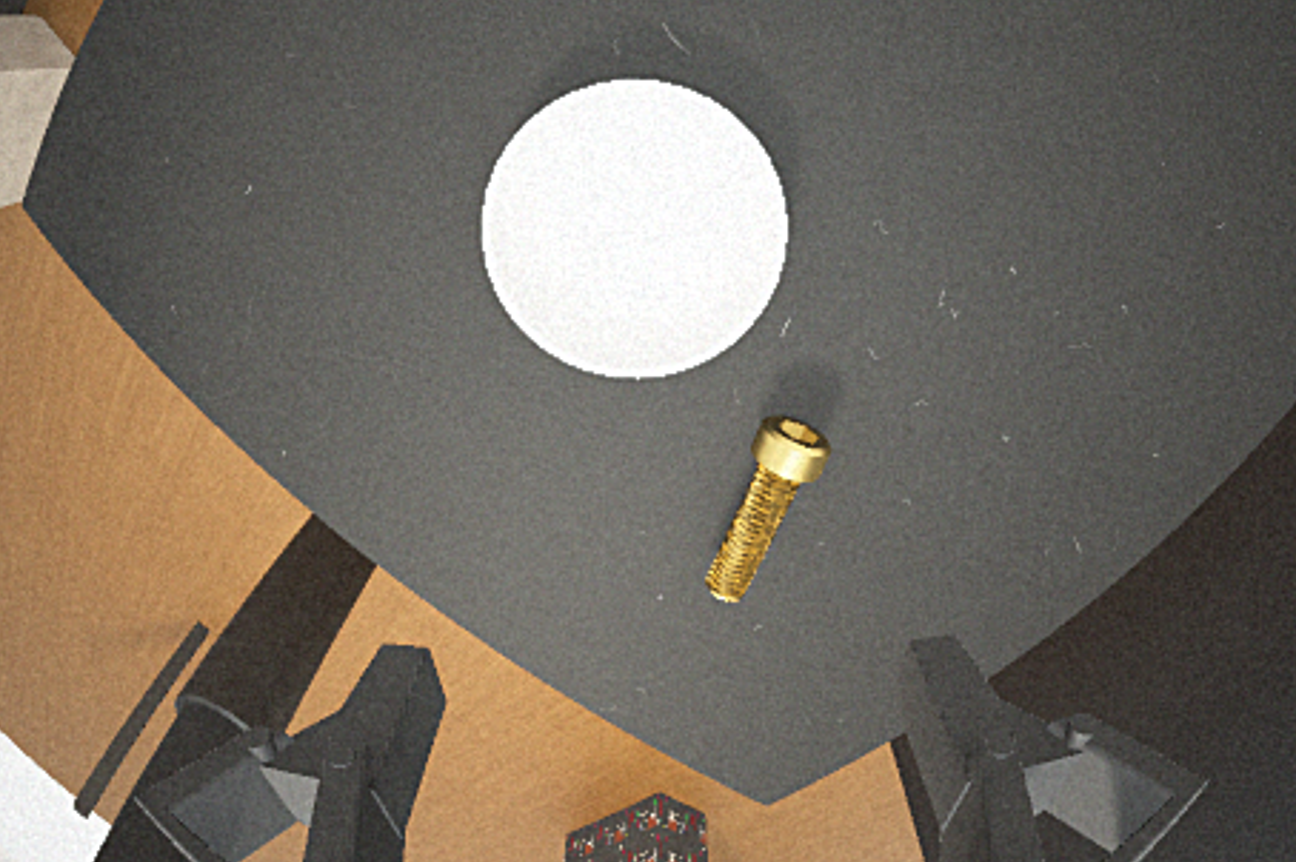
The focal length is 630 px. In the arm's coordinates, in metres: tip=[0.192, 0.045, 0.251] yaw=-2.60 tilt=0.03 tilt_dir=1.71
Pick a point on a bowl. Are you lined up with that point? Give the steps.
Bowl: at (635, 229)
Going straight down, the gripper lands at: (668, 355)
Offset right in the image ≈ -0.012 m
Offset up in the image ≈ 0.052 m
Image right, in the arm's axes = (cos(yaw), sin(yaw)) = (cos(-2.60), sin(-2.60)) = (-0.857, -0.516)
Image up, in the arm's axes = (-sin(yaw), cos(yaw)) = (0.516, -0.857)
Move = offset right · image right + offset up · image up = -0.012 · (-0.857, -0.516) + 0.052 · (0.516, -0.857) = (0.037, -0.038) m
New position = tip + move = (0.192, 0.045) + (0.037, -0.038) = (0.229, 0.007) m
Length of the move = √(0.037² + (-0.038)²) = 0.053 m
Lined up (within 0.02 m)? 0.053 ≥ 0.02, so no
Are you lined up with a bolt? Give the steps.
Bolt: at (766, 500)
Going straight down, the gripper lands at: (668, 355)
Offset right in the image ≈ 0.039 m
Offset up in the image ≈ -0.054 m
Image right, in the arm's axes = (cos(yaw), sin(yaw)) = (cos(-2.60), sin(-2.60)) = (-0.857, -0.516)
Image up, in the arm's axes = (-sin(yaw), cos(yaw)) = (0.516, -0.857)
Move = offset right · image right + offset up · image up = 0.039 · (-0.857, -0.516) + (-0.054) · (0.516, -0.857) = (-0.061, 0.026) m
New position = tip + move = (0.192, 0.045) + (-0.061, 0.026) = (0.131, 0.071) m
Length of the move = √((-0.061)² + 0.026²) = 0.066 m
Lined up (within 0.02 m)? 0.066 ≥ 0.02, so no
